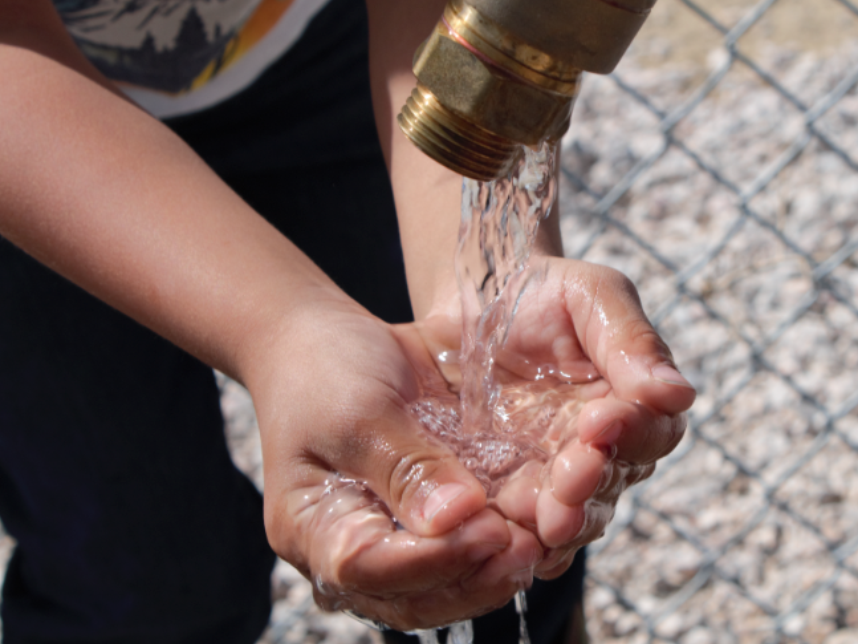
**From end to end, how long is the hexagonal brass nut at (x=490, y=93) (millimeters)? Tell me briefly.**
Around 36 millimetres, longest side.

**please estimate depth for the hexagonal brass nut at (x=490, y=93)
Give it in millimeters. Tell me briefly.**
The camera is 356 millimetres from the hexagonal brass nut at (x=490, y=93).

